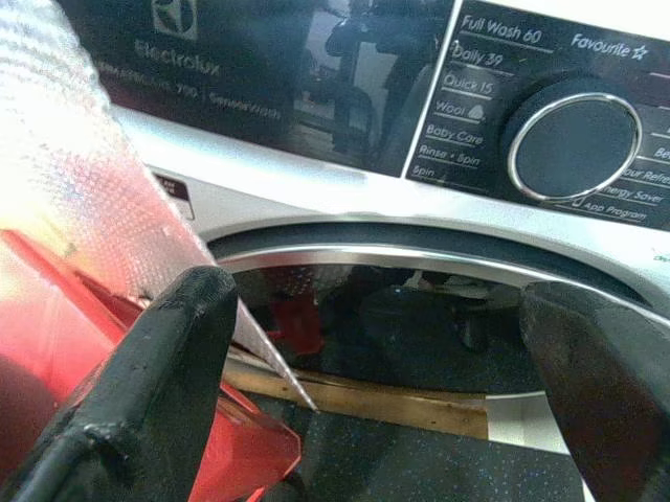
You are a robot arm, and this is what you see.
<question>Okay, point (549, 75) versus point (265, 101): which one's closer to the camera? Tell me briefly.</question>
<answer>Closer: point (549, 75)</answer>
<question>Tell me how far into the scene point (491, 219) sits, measured from the camera. Measure in inches. Answer in a sentence.</question>
<answer>I'd estimate 8.8in.</answer>
<question>Given point (31, 281) and point (549, 96), return the one closer to the camera. Answer in a sentence.</question>
<answer>It looks like point (549, 96) is nearer.</answer>
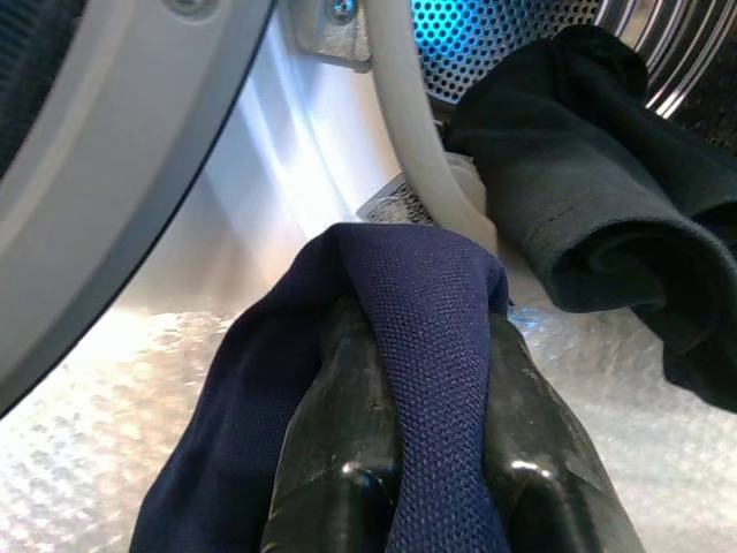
<question>Okay, point (473, 256) versus point (427, 134): which one's closer to the camera? Tell me briefly.</question>
<answer>Closer: point (473, 256)</answer>
<question>Tell me how far into the scene point (124, 383) sits, measured from the camera. Measure in inches. Answer in a sentence.</question>
<answer>I'd estimate 5.6in.</answer>
<question>Given point (537, 399) and point (674, 522), return the one closer to the camera. Answer in a sentence.</question>
<answer>It looks like point (537, 399) is nearer.</answer>
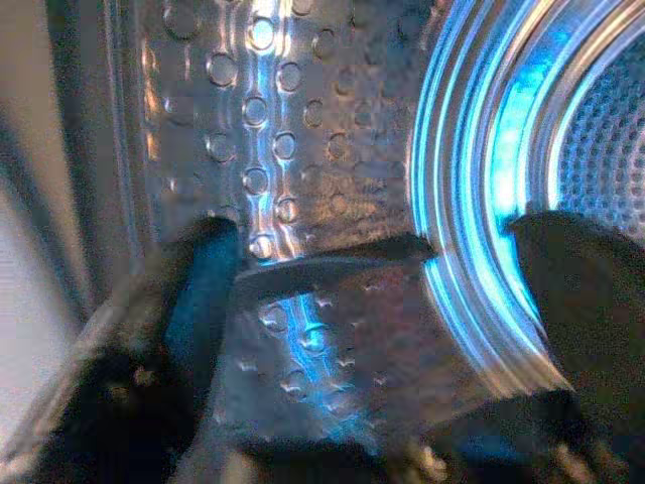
<question>Okay, point (588, 373) versus point (485, 174): which one's closer to the camera? Tell me briefly.</question>
<answer>Closer: point (588, 373)</answer>
<question>Tell me how far into the scene point (437, 238) sits, measured from the camera. Measure in inches. Answer in a sentence.</question>
<answer>I'd estimate 18.5in.</answer>
